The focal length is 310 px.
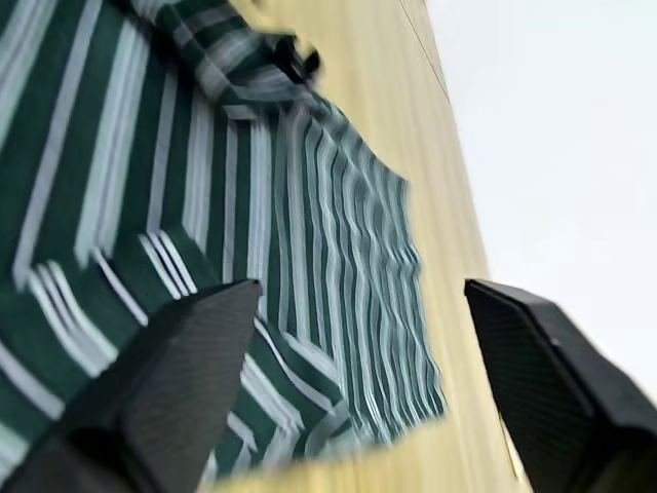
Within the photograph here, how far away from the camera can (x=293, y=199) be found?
0.22 meters

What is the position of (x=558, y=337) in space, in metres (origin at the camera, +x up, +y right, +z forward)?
(-0.014, 0.044, 0.061)

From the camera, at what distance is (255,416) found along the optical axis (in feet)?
0.52

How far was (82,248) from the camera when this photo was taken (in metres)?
0.12

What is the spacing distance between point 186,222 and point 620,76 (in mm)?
835

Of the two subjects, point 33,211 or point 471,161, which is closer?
point 33,211

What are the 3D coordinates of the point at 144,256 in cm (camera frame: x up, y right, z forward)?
(0.3, -8.3, 13.5)

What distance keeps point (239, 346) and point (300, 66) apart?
0.719 feet

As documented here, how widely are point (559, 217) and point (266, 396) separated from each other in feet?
2.36

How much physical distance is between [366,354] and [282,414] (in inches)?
3.97

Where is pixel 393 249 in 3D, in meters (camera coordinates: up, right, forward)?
(0.016, 0.064, 0.344)

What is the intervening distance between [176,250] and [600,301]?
2.440 feet

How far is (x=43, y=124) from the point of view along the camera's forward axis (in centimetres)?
11.8

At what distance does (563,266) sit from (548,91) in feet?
1.24

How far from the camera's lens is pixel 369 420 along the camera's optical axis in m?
0.24

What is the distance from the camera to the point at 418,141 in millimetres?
505

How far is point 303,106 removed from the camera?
247mm

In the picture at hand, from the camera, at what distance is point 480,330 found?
8.9 cm

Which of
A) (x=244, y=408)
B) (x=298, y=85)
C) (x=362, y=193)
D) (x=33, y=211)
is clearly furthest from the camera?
(x=362, y=193)

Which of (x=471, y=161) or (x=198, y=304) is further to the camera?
(x=471, y=161)

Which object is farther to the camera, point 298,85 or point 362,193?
point 362,193

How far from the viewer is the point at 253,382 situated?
0.16m

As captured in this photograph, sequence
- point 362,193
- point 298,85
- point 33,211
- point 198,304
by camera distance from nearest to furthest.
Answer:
point 198,304 → point 33,211 → point 298,85 → point 362,193
